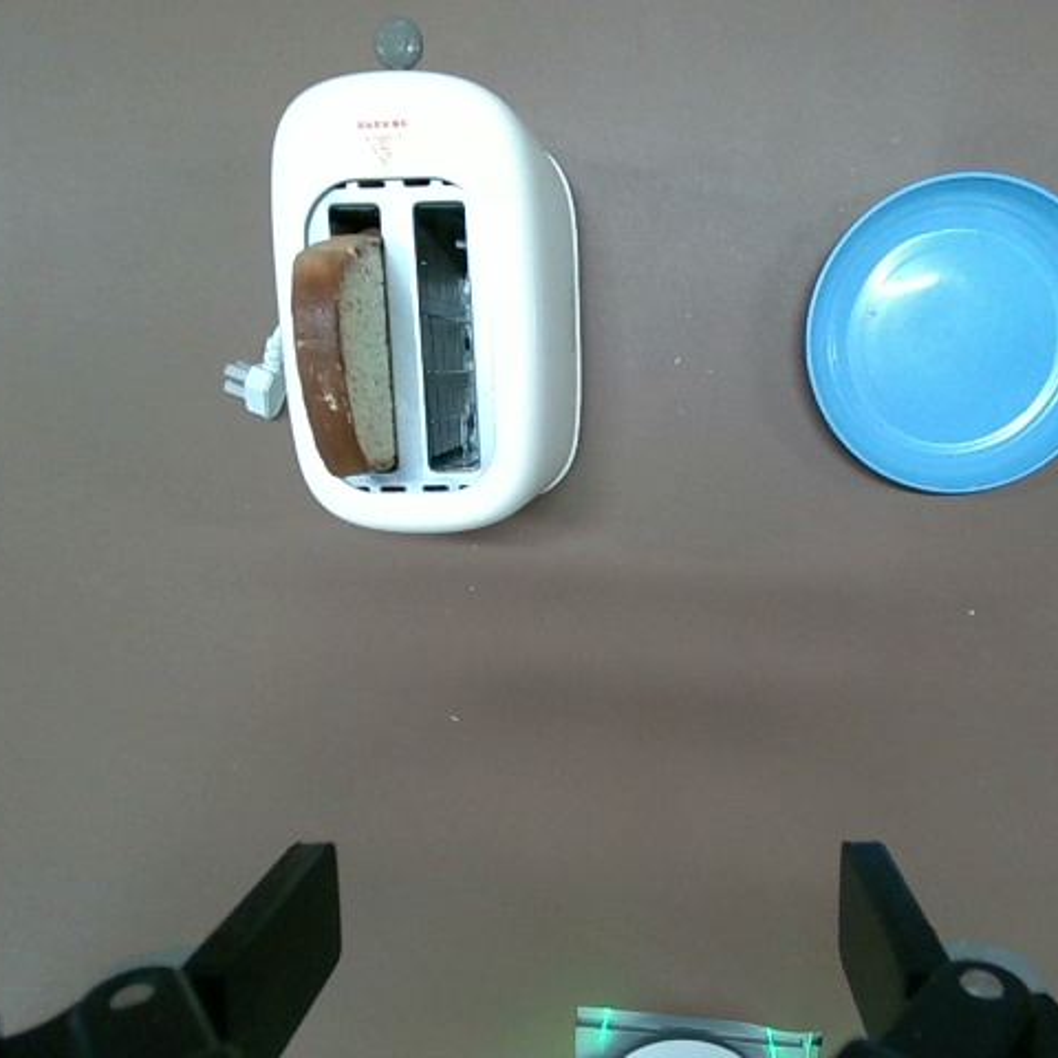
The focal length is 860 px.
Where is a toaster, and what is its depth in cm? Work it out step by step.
Pixel: (519, 289)
Opposite edges: (417, 72), (437, 530)
Size in the image = √((437 - 417)² + (530 - 72)²) = 458 px
Physical size ≈ 21.4 cm
Depth = focal length · physical size / size in the image = 860 · 21.4 / 458 = 40.2 cm
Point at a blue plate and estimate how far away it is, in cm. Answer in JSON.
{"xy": [964, 331], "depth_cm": 55.0}
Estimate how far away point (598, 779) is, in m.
0.631
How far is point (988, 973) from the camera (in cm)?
10.4
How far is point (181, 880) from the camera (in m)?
0.664
